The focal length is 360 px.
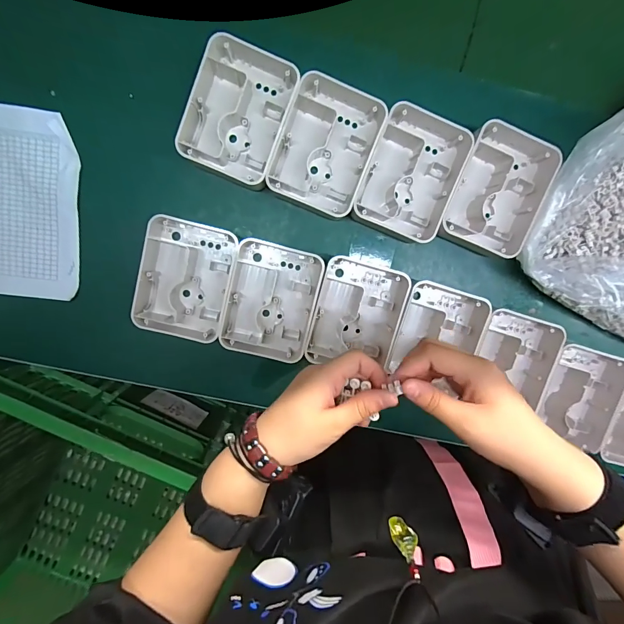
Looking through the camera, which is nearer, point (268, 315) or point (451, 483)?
point (451, 483)

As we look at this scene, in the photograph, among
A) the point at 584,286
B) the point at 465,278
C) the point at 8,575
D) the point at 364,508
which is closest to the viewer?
the point at 364,508

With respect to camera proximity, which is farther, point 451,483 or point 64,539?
point 64,539

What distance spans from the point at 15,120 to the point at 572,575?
2.374 feet

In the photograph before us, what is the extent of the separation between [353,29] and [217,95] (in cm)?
20.8

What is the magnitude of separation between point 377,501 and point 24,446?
0.625 m

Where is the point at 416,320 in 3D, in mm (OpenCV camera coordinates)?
(131, 11, 449)

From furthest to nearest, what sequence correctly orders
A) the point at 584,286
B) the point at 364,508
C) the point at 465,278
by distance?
the point at 465,278
the point at 584,286
the point at 364,508

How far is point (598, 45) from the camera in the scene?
423 mm

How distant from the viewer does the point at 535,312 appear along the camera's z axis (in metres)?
0.457

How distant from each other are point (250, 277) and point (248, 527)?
26.2 cm

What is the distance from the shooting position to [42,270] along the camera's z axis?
0.419 m

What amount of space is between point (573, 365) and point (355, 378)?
1.158 feet

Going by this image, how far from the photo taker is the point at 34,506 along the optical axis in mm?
773

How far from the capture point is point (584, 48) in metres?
0.424

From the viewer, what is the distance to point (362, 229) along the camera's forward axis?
0.436 meters

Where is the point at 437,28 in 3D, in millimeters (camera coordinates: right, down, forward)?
(151, -339, 430)

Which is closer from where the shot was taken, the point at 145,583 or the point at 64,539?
the point at 145,583

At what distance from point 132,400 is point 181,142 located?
34.3 centimetres

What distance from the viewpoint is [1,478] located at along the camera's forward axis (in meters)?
0.608

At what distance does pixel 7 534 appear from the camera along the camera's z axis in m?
0.718

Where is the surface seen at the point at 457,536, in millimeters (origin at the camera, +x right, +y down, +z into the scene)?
(129, 199, 319)

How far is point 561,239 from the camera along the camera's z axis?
41.9cm
